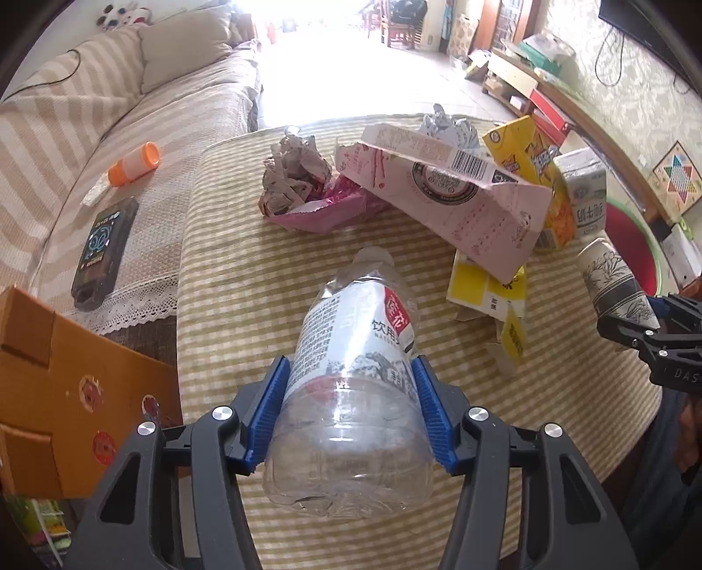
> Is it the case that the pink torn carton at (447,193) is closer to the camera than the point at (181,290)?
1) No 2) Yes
2) Yes
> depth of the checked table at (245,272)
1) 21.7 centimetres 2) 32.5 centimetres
1) 21.7 centimetres
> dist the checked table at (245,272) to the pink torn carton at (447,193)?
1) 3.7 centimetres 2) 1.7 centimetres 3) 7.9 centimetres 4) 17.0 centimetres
4) 17.0 centimetres
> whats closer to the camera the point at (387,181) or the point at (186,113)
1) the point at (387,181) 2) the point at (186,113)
1) the point at (387,181)
